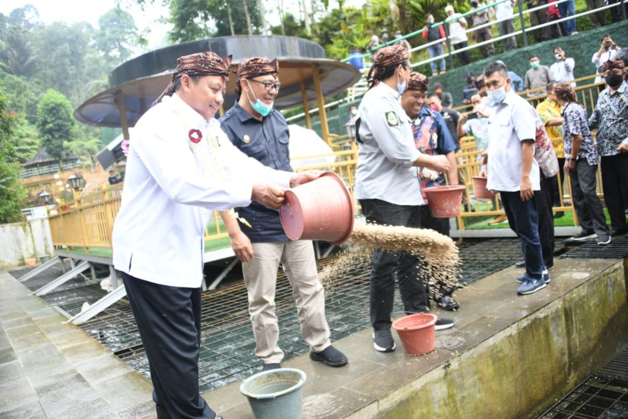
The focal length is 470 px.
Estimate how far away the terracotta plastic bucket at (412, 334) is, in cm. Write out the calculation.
Edges: (391, 326), (435, 326)
Physical span ≈ 26.2 cm
Span in pixels = 435 - 391 = 44 px
Distance from the camera = focal length * physical span / span in pixels = 470 * 26.2 / 44 = 279.9 cm
